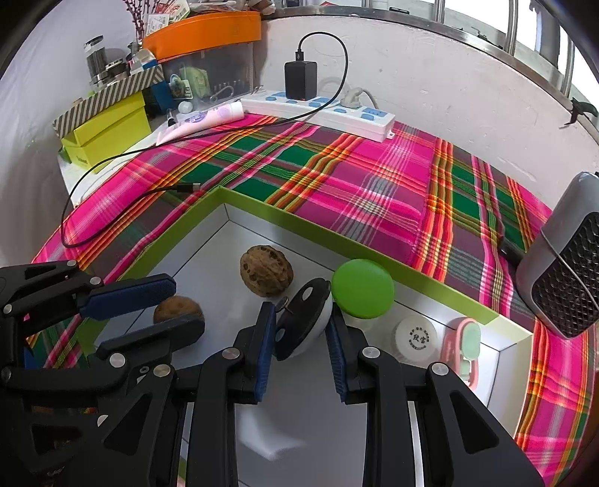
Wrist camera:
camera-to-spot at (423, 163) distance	24.5 centimeters.
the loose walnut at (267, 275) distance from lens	12.4 centimeters.
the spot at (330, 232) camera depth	12.8 centimeters.
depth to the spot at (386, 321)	12.8 centimeters.
